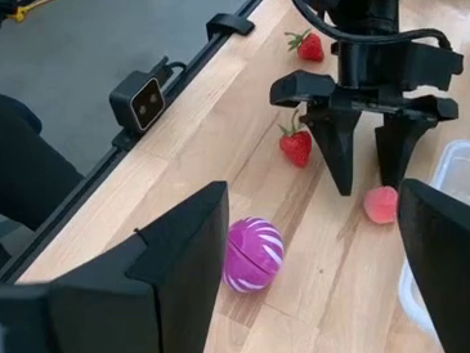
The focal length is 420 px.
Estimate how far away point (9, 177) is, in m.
0.717
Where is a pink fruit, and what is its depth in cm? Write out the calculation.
Position in the image: (383, 196)
Edge pixels: (380, 187), (380, 223)
Size in the image = 223 − 187 = 36 px
True size ≈ 3.1 cm
Distance = focal length × true size ÷ size in the image = 420 × 3.1 ÷ 36 = 36.2 cm
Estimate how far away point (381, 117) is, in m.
0.452
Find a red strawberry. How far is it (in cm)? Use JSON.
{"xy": [305, 41], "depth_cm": 49.9}
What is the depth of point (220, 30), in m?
0.555
